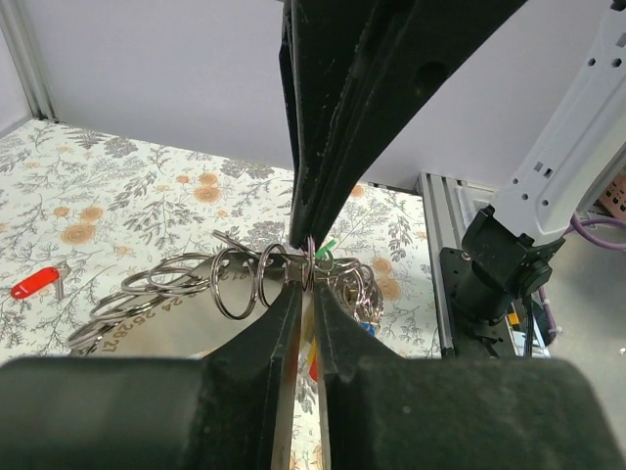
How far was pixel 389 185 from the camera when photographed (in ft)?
2.468

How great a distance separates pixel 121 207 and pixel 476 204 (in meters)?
0.580

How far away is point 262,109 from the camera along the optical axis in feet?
2.239

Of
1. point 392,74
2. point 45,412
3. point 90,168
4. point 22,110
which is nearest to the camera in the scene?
point 45,412

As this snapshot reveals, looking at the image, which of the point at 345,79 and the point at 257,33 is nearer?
the point at 345,79

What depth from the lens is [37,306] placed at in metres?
0.402

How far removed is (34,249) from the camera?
1.506ft

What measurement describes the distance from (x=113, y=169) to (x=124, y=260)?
20.8cm

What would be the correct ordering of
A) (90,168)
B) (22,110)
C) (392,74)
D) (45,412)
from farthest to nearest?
(22,110), (90,168), (392,74), (45,412)

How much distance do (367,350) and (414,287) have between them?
44.1 centimetres

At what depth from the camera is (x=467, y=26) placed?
0.262 feet

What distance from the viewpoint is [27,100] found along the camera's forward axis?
70.1cm

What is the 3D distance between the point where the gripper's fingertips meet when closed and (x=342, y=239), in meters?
0.410

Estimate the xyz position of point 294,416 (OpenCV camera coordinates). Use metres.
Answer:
(-0.019, 0.167, 0.358)

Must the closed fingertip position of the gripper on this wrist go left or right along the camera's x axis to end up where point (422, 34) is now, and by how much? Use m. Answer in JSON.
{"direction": "right", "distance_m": 0.027}

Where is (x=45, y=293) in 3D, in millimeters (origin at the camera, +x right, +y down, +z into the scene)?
(-298, 59, 416)

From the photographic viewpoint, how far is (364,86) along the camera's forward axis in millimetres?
97

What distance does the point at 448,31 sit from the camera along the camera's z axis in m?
0.081

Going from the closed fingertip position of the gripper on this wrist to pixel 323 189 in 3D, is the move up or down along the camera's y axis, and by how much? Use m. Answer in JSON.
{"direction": "up", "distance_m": 0.035}

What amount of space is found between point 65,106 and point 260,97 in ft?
1.285

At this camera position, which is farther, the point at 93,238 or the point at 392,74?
the point at 93,238

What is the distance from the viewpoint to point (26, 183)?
1.788 ft

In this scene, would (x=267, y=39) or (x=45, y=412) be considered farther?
(x=267, y=39)

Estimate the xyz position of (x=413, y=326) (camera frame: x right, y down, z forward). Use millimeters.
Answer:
(118, 104, 457)

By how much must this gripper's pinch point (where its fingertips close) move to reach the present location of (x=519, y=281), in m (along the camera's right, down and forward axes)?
(0.215, 0.024, 0.240)

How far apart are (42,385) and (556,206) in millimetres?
385

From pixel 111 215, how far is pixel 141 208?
0.130ft
